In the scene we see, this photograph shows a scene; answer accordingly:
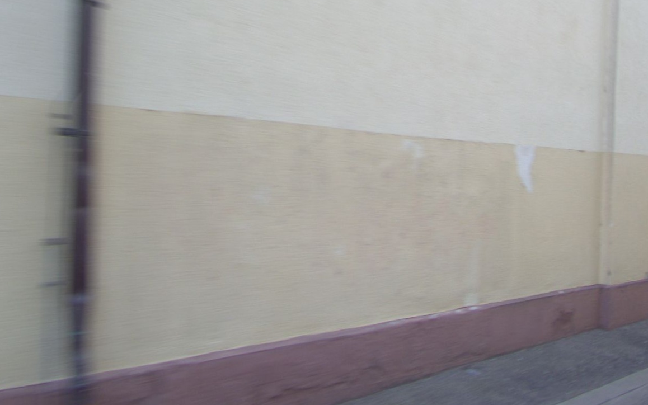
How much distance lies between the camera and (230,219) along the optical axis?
10.6ft

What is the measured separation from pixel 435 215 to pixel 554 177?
163cm

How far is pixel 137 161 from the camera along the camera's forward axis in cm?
286

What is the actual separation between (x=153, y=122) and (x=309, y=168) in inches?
41.6

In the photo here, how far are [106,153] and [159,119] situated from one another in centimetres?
34

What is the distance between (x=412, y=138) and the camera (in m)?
4.08

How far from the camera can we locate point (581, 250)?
5.53 metres

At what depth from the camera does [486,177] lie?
4.59m

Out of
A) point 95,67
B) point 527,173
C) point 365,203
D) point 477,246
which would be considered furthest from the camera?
point 527,173

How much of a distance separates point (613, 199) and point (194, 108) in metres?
4.55

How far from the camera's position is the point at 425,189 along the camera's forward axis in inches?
164

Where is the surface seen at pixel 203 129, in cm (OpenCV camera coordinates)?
(-67, -39, 307)

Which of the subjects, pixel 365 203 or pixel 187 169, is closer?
pixel 187 169

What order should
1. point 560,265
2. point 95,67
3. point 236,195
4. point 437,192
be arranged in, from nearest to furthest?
point 95,67
point 236,195
point 437,192
point 560,265

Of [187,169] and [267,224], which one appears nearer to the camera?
[187,169]

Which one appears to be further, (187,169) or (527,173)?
(527,173)

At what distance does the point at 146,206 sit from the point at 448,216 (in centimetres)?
237

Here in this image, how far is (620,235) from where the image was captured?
18.9ft

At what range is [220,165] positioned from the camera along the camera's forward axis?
3.15 m

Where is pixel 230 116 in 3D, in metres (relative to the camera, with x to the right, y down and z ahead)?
(-0.54, -0.48, 3.16)

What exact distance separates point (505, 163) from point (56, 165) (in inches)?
139

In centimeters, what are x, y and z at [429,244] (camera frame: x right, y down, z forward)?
(78, 30, 421)

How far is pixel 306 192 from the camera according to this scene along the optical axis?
11.6ft
